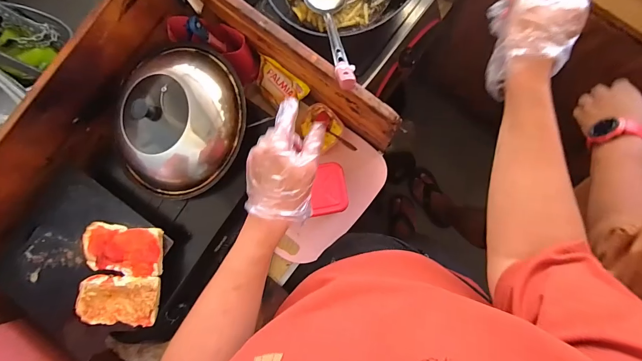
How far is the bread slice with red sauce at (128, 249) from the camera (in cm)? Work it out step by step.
Endpoints: (82, 244), (164, 253)
True size ≈ 16.3 cm
Apparent size = sqrt((164 - 82)^2 + (253 - 244)^2) = 82 px
Focal length ≈ 320 px
Distance from the camera = focal length * true size / apparent size = 320 * 16.3 / 82 = 63.6 cm
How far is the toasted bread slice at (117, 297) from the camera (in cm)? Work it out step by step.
Endpoints: (76, 298), (159, 302)
True size ≈ 16.3 cm
Apparent size = sqrt((159 - 76)^2 + (302 - 298)^2) = 83 px
Distance from the camera = focal length * true size / apparent size = 320 * 16.3 / 83 = 62.8 cm
